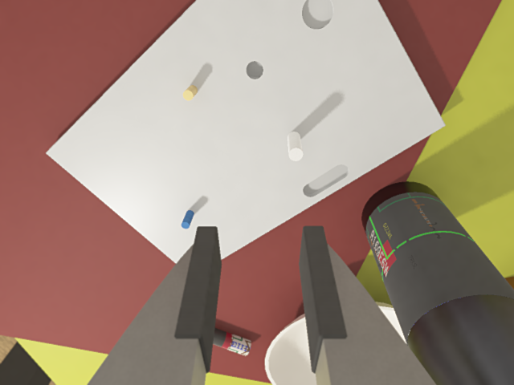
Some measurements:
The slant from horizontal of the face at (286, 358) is 41 degrees.
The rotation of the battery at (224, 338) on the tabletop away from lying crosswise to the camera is 27 degrees.
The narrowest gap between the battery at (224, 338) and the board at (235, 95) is 2.7 inches.
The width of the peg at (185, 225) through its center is 0.2 inches.
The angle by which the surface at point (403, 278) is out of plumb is 0 degrees.
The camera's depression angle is 59 degrees.
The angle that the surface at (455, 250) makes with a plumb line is 0 degrees.
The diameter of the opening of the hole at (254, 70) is 0.4 inches.
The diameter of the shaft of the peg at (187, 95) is 0.2 inches.
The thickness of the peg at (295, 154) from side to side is 0.3 inches.
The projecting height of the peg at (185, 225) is 0.6 inches.
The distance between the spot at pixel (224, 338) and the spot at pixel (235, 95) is 9.1 inches.
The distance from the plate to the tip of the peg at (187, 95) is 0.5 inches.
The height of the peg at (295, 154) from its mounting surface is 1.0 inches.
